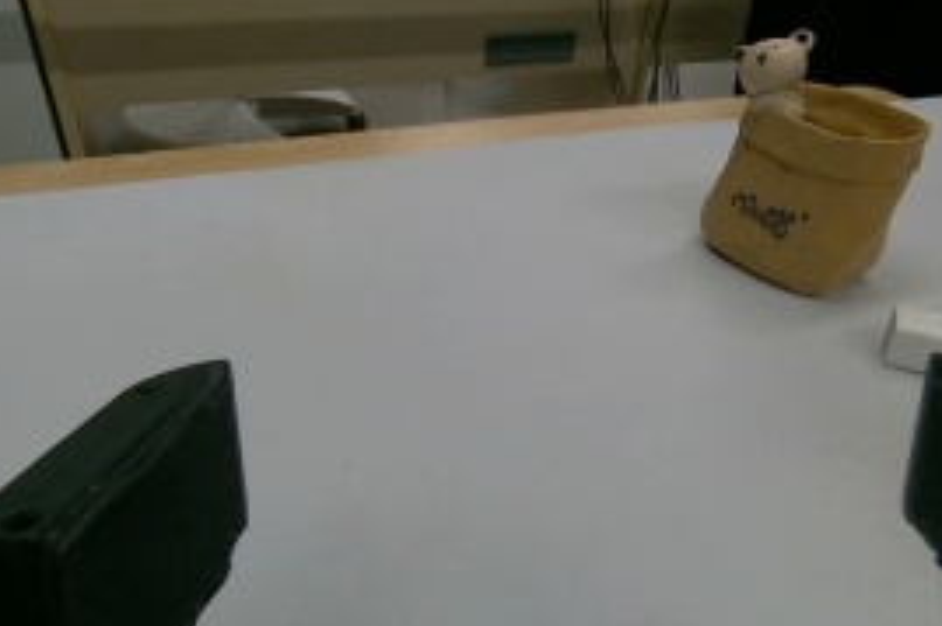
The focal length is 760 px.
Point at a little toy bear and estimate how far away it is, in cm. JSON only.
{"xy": [772, 57], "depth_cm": 32.1}
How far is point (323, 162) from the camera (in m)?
0.445
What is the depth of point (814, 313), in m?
0.339
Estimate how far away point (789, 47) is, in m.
0.321
